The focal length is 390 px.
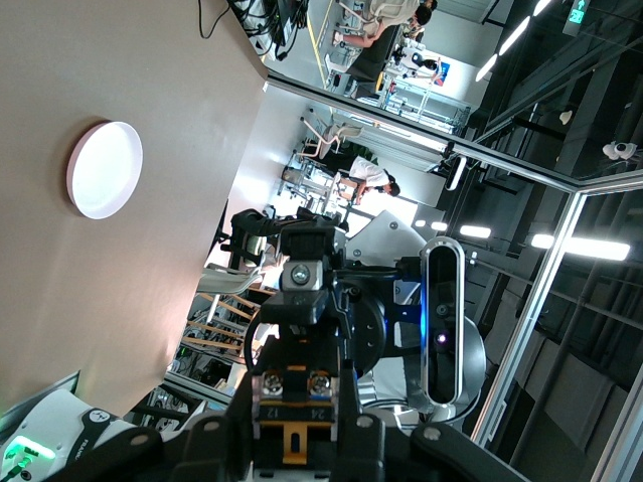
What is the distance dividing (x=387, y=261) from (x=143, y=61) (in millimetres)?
687

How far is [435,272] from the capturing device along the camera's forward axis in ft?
0.86

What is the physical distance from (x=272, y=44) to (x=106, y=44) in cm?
70.8

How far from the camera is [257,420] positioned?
126 millimetres

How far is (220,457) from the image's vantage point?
9.5 centimetres

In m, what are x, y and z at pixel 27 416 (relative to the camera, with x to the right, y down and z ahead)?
(-0.567, 0.338, 0.748)

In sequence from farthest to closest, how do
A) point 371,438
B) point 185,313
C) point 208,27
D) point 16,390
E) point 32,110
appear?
point 185,313
point 208,27
point 16,390
point 32,110
point 371,438

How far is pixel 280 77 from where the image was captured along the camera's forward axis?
4.417ft

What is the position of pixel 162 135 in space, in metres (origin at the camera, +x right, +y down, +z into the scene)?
(-0.364, -0.242, 0.893)

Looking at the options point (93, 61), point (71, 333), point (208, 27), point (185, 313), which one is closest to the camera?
point (93, 61)

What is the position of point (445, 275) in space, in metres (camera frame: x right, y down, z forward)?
(0.083, 0.023, 0.261)

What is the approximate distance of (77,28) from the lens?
574 millimetres

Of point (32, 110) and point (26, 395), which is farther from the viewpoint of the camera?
point (26, 395)

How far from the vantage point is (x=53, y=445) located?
0.73 meters

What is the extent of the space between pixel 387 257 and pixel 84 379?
3.088 feet

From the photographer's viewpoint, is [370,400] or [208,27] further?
[208,27]

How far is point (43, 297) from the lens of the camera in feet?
2.29

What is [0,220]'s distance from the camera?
55.9 cm

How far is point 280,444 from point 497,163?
129.7 centimetres

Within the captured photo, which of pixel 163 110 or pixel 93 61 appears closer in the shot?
pixel 93 61

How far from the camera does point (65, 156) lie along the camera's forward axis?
635mm

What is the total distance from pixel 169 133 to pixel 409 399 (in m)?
0.81

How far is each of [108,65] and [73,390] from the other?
2.374 ft
